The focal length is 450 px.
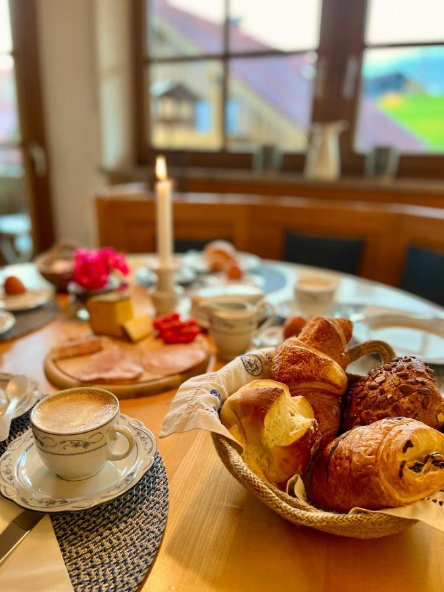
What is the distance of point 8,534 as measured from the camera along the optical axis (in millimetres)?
509

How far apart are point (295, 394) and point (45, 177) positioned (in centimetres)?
352

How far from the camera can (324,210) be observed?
2129 millimetres

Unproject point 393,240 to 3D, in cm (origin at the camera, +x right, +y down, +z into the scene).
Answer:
(78, -25, 202)

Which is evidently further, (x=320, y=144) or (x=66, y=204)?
(x=66, y=204)

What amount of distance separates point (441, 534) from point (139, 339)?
2.27 ft

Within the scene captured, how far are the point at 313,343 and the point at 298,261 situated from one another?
158cm

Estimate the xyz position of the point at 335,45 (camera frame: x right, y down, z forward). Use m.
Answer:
(0.73, -1.60, 2.84)

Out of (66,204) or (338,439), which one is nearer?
(338,439)

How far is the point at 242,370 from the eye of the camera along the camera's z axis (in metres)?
0.60

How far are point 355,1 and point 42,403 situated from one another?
3087 millimetres

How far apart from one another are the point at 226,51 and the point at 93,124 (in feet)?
3.65

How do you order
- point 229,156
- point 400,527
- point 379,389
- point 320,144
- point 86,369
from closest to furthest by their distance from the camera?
point 400,527 → point 379,389 → point 86,369 → point 320,144 → point 229,156

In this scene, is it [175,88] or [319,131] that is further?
[175,88]

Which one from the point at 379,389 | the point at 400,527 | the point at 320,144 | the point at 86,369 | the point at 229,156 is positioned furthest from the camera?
the point at 229,156

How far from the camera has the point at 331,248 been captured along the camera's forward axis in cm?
210

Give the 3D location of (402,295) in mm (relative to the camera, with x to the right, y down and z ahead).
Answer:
(555, -1, 1367)

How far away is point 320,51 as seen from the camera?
288 centimetres

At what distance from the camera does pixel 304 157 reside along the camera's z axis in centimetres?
312

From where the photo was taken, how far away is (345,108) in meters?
2.93

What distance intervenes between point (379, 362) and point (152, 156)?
312 cm

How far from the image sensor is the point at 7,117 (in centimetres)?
341

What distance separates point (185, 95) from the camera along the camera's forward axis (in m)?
3.42
